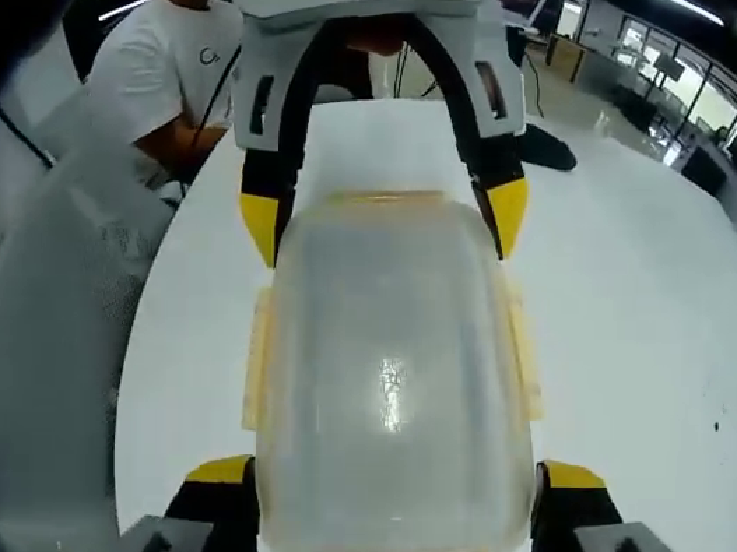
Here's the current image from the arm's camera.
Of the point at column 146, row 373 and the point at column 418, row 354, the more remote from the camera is the point at column 146, row 373.
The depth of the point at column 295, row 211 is 26.6 centimetres.
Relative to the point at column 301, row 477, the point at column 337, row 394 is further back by 2.8 centimetres.
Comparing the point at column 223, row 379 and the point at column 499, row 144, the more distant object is the point at column 223, row 379.
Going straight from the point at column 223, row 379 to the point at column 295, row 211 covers 16.0 centimetres.
